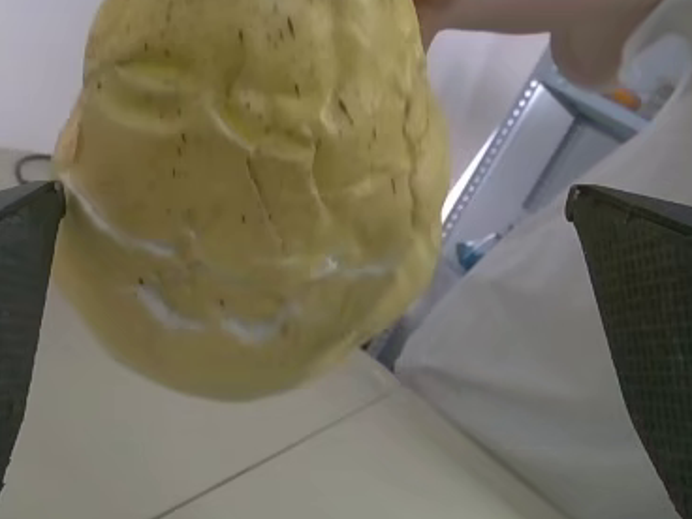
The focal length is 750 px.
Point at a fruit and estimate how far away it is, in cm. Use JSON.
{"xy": [252, 158], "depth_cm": 8.9}
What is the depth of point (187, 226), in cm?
9.1
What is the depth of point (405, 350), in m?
0.80
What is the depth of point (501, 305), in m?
0.72
